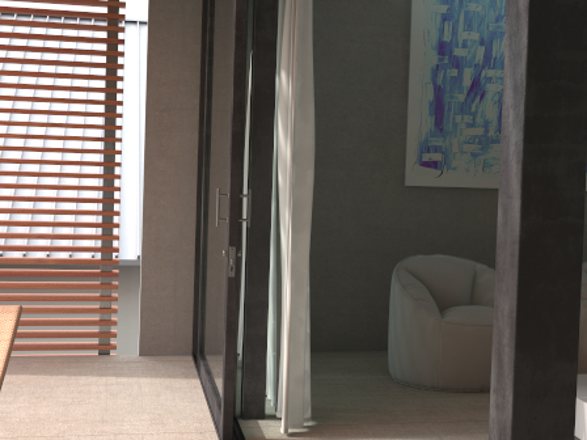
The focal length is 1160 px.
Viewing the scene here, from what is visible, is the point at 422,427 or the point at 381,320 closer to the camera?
the point at 422,427

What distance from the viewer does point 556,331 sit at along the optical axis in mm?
2012

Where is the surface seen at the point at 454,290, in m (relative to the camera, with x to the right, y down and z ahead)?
(1.06, 0.47, 7.64)

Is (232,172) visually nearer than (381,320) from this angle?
Yes

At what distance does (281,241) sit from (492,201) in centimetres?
277

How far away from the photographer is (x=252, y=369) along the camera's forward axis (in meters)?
6.39

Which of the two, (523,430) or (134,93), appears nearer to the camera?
(523,430)

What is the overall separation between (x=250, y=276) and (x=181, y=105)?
89.2 inches

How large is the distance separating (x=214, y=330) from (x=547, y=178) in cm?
496

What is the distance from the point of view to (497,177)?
8.59 meters

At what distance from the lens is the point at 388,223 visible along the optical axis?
28.0 feet

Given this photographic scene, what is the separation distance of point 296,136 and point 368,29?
2.60 m

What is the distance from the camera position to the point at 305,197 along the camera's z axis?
6.07 meters

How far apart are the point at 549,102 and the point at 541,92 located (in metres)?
0.02

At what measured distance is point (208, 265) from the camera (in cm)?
734

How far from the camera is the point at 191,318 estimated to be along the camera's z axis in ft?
27.5

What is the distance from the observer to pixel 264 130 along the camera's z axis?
20.7 feet

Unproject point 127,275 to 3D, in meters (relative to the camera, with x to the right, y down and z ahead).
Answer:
(-1.57, 0.53, 11.41)

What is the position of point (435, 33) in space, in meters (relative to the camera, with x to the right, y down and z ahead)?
(1.04, -1.38, 8.44)

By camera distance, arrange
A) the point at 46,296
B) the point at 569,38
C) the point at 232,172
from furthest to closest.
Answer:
the point at 46,296
the point at 232,172
the point at 569,38

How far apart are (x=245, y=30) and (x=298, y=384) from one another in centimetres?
191

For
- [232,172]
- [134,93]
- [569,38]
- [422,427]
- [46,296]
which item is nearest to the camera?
[569,38]

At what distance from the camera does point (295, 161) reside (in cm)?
604
